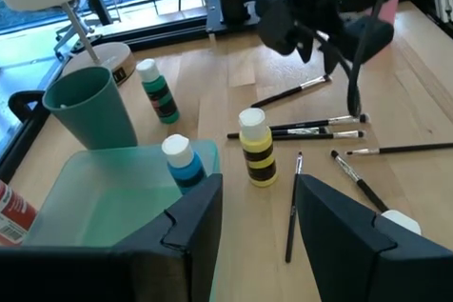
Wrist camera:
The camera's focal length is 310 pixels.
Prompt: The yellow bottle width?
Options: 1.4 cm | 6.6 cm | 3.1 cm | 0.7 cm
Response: 3.1 cm

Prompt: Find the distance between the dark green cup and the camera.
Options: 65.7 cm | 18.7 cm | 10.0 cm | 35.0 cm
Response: 35.0 cm

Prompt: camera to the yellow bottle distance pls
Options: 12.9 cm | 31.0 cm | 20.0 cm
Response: 31.0 cm

